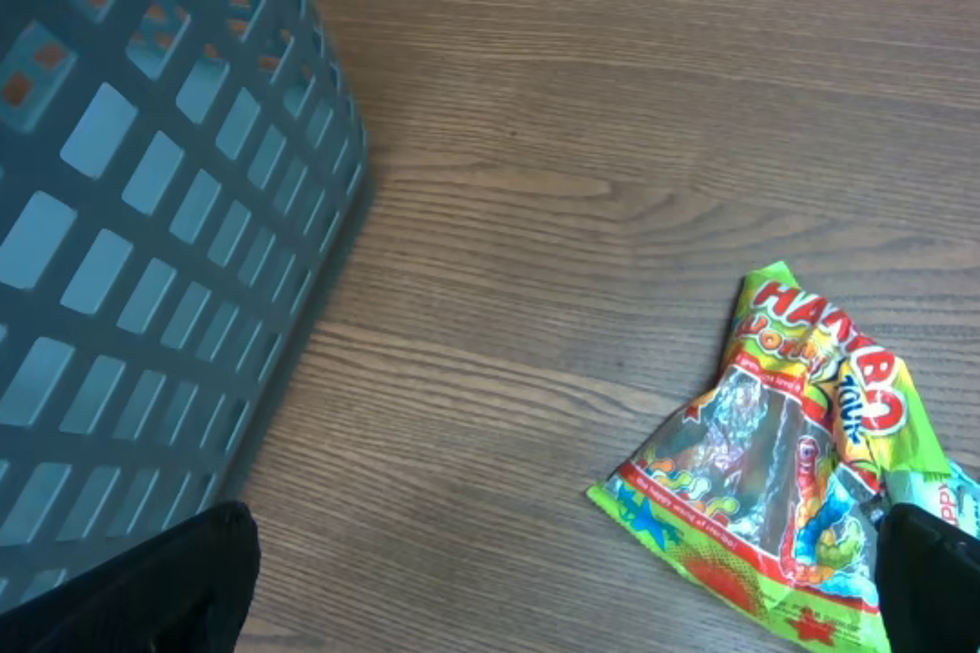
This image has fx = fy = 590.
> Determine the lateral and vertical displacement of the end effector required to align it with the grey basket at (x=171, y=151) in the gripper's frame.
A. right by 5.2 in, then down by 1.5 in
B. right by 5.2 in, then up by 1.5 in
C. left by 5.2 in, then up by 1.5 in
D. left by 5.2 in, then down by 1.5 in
C
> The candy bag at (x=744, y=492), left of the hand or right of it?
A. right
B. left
A
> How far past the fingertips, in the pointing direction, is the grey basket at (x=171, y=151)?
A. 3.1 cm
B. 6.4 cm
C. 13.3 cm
C
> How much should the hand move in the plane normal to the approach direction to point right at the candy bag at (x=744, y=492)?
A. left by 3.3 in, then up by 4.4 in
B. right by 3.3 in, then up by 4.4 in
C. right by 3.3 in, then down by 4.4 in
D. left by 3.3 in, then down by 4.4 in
C
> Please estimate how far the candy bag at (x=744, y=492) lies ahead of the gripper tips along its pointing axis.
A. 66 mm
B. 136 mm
B
